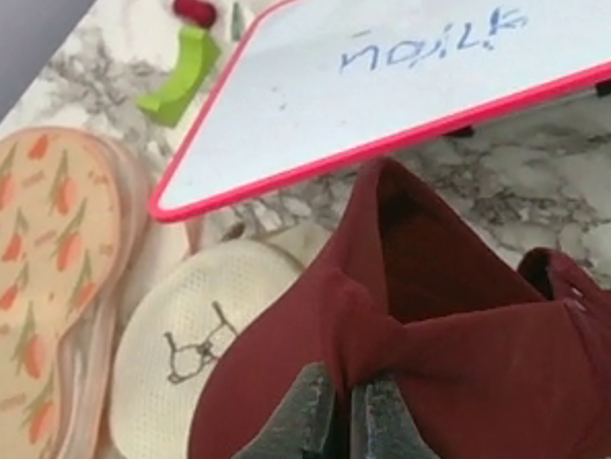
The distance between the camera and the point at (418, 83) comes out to 0.434 metres.
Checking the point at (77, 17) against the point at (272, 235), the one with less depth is the point at (272, 235).
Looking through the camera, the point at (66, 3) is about 0.846 metres away.
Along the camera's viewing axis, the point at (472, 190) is 0.569 metres out.
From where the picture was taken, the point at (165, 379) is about 0.568 metres away.
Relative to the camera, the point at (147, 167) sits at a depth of 0.694 metres.
